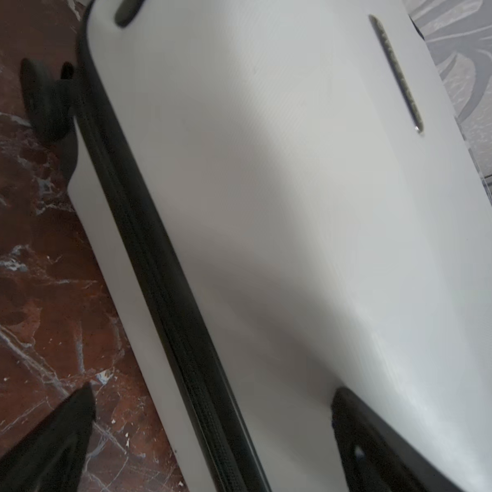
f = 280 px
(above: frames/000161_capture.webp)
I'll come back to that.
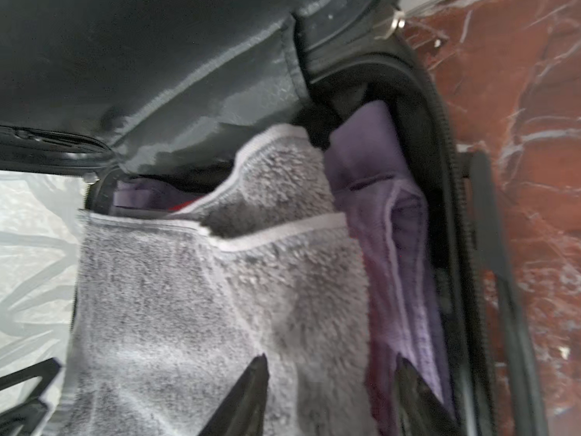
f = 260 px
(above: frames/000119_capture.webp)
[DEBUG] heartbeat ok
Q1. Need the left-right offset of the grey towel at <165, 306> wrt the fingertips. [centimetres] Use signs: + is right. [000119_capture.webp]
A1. -10.7

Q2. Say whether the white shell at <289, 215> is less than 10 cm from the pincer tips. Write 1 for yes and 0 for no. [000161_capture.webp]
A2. 1

